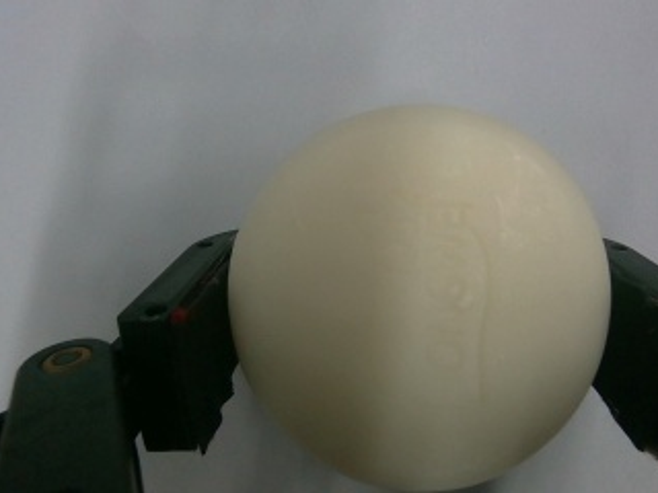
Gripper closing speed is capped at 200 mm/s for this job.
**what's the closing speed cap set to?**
200 mm/s

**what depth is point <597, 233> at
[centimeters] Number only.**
6.9

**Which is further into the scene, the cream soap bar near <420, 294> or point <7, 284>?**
point <7, 284>

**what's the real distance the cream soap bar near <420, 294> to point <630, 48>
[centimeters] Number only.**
8.9

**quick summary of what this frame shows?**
A smooth, rounded cream-colored object with faint raised or engraved lettering sits between dark green-black gripper jaws, against a plain pale grey background.

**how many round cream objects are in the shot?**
There is one round cream object.

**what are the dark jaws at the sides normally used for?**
They are normally used for gripping and holding objects.

